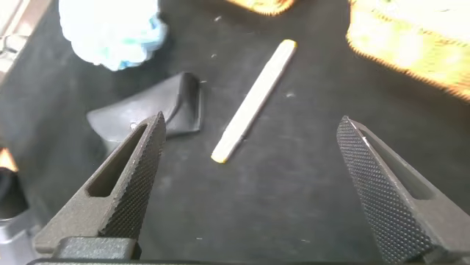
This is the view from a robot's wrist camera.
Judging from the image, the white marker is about 15.7 centimeters long.
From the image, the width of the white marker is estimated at 2.1 centimeters.
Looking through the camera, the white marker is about 26.6 centimeters away.
